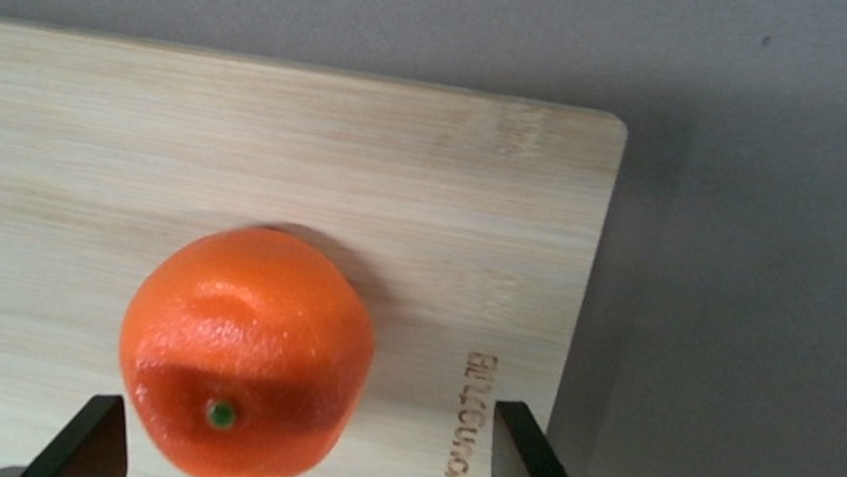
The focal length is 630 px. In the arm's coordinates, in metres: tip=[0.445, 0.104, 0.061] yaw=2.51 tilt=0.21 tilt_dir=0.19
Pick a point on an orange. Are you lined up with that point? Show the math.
Orange: pixel (245, 344)
Going straight down, the gripper lands at: (316, 418)
Offset right in the image ≈ -0.018 m
Offset up in the image ≈ 0.023 m
Image right, in the arm's axes = (cos(yaw), sin(yaw)) = (cos(2.51), sin(2.51)) = (-0.807, 0.590)
Image up, in the arm's axes = (-sin(yaw), cos(yaw)) = (-0.590, -0.807)
Move = offset right · image right + offset up · image up = -0.018 · (-0.807, 0.590) + 0.023 · (-0.590, -0.807) = (0.001, -0.029) m
Goal = tip + move = (0.445, 0.104) + (0.001, -0.029) = (0.446, 0.075) m
Length of the move = √(0.001² + (-0.029)²) = 0.029 m
Lined up (within 0.02 m)? 0.029 ≥ 0.02, so no
